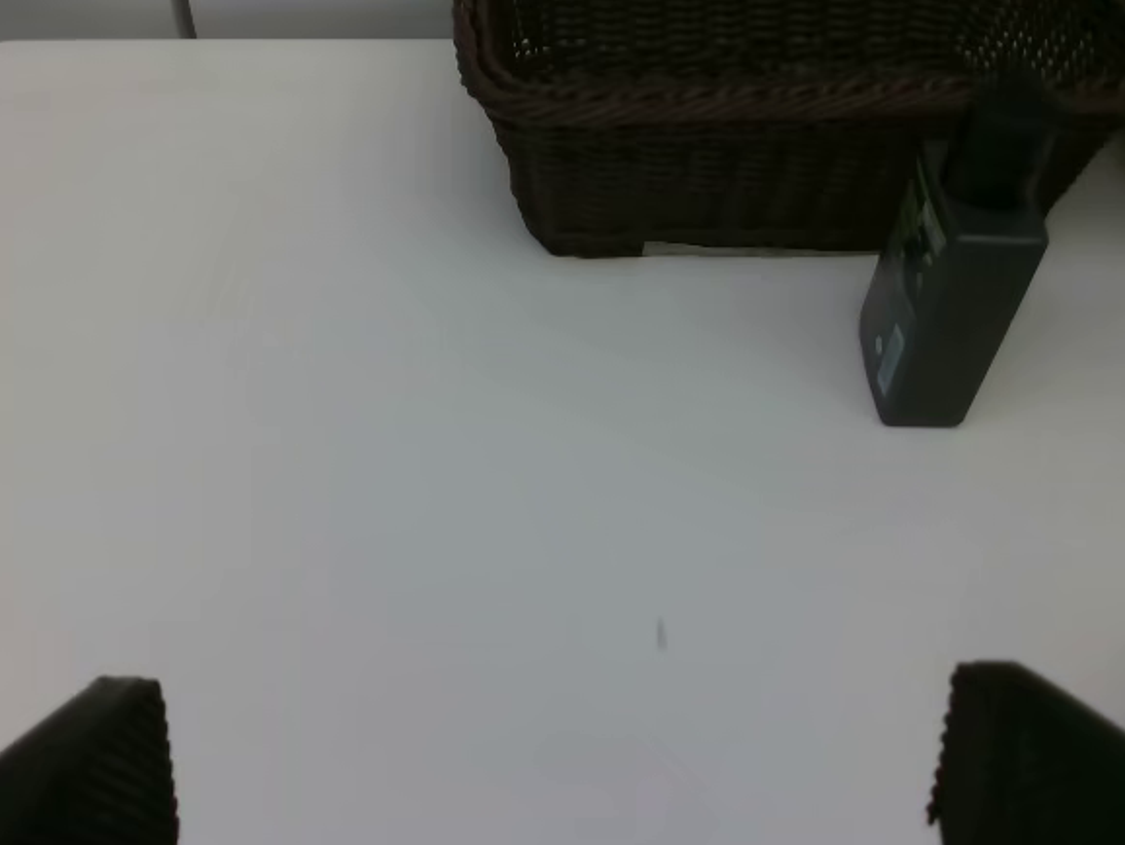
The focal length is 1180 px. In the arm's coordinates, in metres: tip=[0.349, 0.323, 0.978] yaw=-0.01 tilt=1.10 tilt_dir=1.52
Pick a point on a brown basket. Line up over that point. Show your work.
Brown basket: at (713, 96)
Going straight down, the gripper lands: below the image
Gap right in the image ~ 0.086 m
Gap up in the image ~ 0.331 m
Image right, in the arm's axes = (cos(yaw), sin(yaw)) = (cos(-0.01), sin(-0.01)) = (1.000, -0.010)
Image up, in the arm's axes = (-sin(yaw), cos(yaw)) = (0.010, 1.000)
Move = gap right * image right + gap up * image up = 0.086 * (1.000, -0.010) + 0.331 * (0.010, 1.000) = (0.089, 0.330) m
Goal = tip + move = (0.349, 0.323) + (0.089, 0.330) = (0.438, 0.653) m
Length of the move = sqrt(0.089**2 + 0.330**2) = 0.342 m
Already lined up (within 0.02 m)? 0.342 >= 0.02, so no
